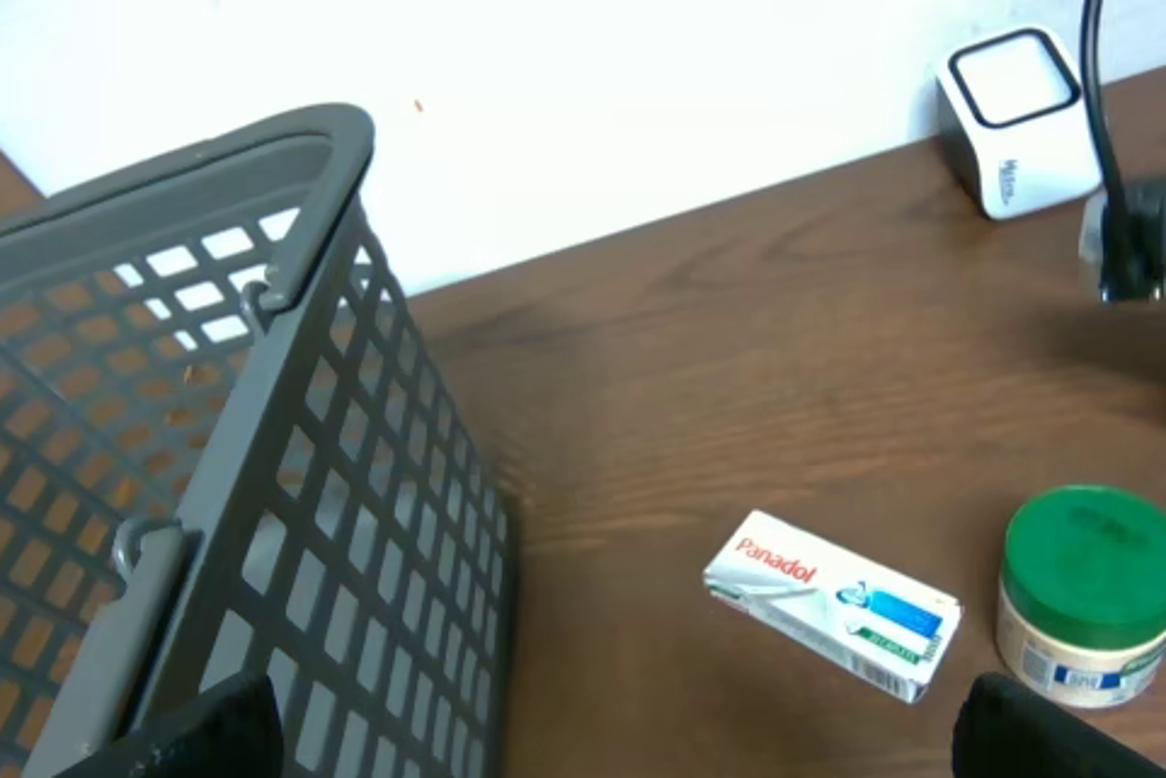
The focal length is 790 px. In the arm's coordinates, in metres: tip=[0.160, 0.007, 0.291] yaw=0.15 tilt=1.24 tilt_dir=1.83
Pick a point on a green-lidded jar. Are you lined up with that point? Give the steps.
Green-lidded jar: pixel (1094, 568)
Going straight down, the gripper lands: below the picture
Error right in the picture ≈ 0.131 m
Error up in the picture ≈ 0.135 m
Picture right, in the arm's axes = (cos(yaw), sin(yaw)) = (cos(0.15), sin(0.15)) = (0.989, 0.149)
Picture up, in the arm's axes = (-sin(yaw), cos(yaw)) = (-0.149, 0.989)
Move = error right * picture right + error up * picture up = 0.131 * (0.989, 0.149) + 0.135 * (-0.149, 0.989) = (0.109, 0.153) m
New position = tip + move = (0.160, 0.007) + (0.109, 0.153) = (0.269, 0.160) m
Distance to move = sqrt(0.109^2 + 0.153^2) = 0.188 m
Lined up (within 0.02 m)? 0.188 >= 0.02, so no
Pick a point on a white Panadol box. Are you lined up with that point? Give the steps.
White Panadol box: pixel (825, 595)
Going straight down, the gripper lands: below the picture
Error right in the picture ≈ 0.026 m
Error up in the picture ≈ 0.175 m
Picture right, in the arm's axes = (cos(yaw), sin(yaw)) = (cos(0.15), sin(0.15)) = (0.989, 0.149)
Picture up, in the arm's axes = (-sin(yaw), cos(yaw)) = (-0.149, 0.989)
Move = error right * picture right + error up * picture up = 0.026 * (0.989, 0.149) + 0.175 * (-0.149, 0.989) = (0.000, 0.177) m
New position = tip + move = (0.160, 0.007) + (0.000, 0.177) = (0.160, 0.184) m
Distance to move = sqrt(0.000^2 + 0.177^2) = 0.177 m
Lined up (within 0.02 m)? 0.177 >= 0.02, so no
